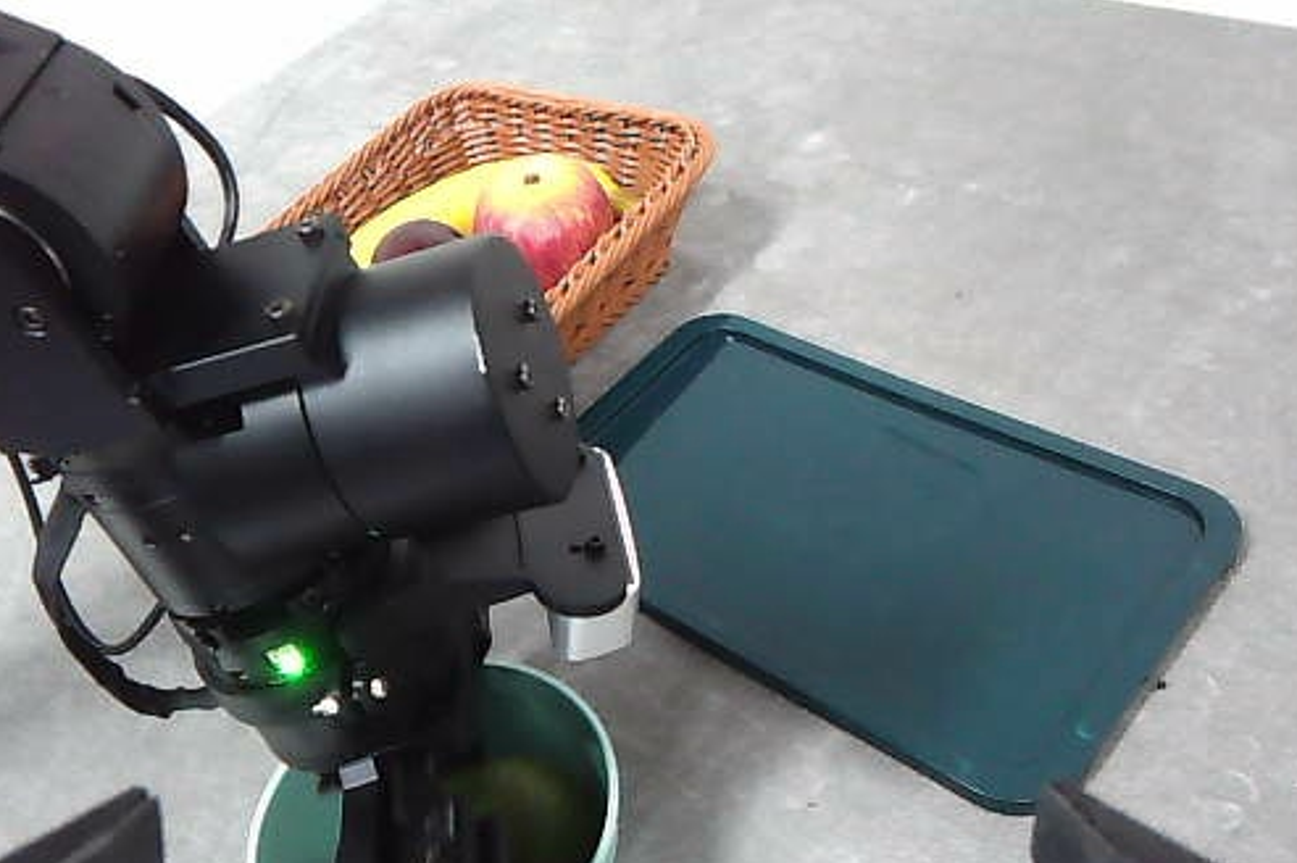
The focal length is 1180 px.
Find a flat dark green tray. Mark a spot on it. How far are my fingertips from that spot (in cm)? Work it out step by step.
Where the fingertips would meet: at (606, 823), depth ~ 12.3 cm
Flat dark green tray: at (919, 556), depth ~ 46.9 cm
Ahead = object depth - fingertip depth = 46.9 - 12.3 = 34.6 cm
Right of the fingertips ~ 12.6 cm
Down from the fingertips ~ -2.2 cm
Total distance = sqrt(ahead**2 + right**2 + down**2) = sqrt(34.6**2 + 12.6**2 + (-2.2)**2) = 36.9 cm
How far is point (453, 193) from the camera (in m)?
0.624
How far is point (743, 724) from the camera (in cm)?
43.8
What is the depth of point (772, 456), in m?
0.520
